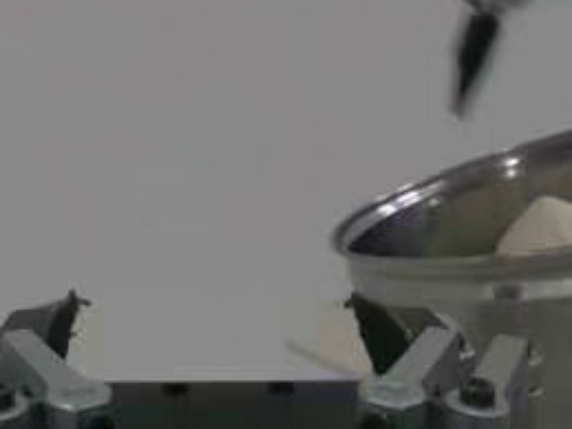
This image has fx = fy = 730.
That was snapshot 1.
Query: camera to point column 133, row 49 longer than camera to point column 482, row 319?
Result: yep
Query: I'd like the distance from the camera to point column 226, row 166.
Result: 67.5 cm
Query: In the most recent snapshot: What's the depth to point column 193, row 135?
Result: 66.3 cm
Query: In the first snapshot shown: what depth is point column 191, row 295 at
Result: 67.4 cm
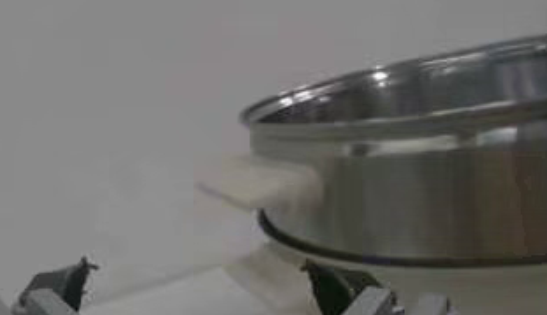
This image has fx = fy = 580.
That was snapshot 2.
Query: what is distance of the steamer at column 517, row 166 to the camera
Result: 27.1 cm
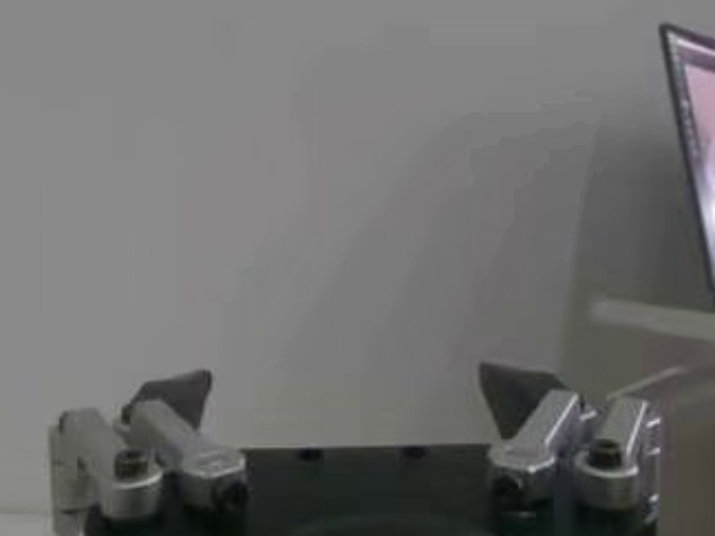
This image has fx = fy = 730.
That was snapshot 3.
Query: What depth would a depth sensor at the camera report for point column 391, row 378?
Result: 63.2 cm
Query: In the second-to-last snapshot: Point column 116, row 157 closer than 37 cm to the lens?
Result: nope
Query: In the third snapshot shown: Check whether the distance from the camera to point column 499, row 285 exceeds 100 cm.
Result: nope
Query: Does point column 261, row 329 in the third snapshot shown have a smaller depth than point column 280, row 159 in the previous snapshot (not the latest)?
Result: nope
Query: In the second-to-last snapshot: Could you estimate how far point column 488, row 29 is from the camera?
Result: 83.0 cm
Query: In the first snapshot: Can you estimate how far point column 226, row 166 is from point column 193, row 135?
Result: 4.2 cm
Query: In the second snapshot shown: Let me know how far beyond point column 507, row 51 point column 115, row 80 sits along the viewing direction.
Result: 15.6 cm
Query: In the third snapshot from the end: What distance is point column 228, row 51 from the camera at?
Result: 66.7 cm
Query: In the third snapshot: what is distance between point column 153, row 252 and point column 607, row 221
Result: 42.4 cm
